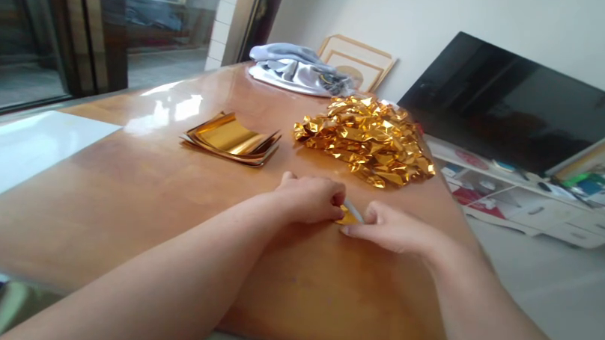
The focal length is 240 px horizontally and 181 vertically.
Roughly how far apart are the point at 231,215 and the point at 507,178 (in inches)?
74.86

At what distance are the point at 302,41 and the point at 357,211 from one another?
1590 mm

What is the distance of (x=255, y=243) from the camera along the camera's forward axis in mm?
259

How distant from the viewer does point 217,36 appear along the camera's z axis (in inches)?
49.46

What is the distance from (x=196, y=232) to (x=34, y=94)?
1808mm

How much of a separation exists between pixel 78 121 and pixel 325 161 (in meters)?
0.453

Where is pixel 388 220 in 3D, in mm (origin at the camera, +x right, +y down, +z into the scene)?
(117, 88, 335)

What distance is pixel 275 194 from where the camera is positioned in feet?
0.972

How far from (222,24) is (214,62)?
291 mm

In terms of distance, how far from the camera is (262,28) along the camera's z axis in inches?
45.82

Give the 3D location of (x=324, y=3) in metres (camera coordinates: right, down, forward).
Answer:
(0.122, -1.296, 1.197)

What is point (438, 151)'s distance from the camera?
1529 millimetres

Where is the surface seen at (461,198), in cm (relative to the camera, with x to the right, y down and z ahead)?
(118.5, 27.5, 175.5)

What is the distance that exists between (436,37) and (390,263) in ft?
4.901

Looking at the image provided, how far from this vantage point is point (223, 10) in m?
1.138

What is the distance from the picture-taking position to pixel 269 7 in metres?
1.068

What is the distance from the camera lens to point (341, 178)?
506 millimetres

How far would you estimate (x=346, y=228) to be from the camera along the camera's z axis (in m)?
0.365
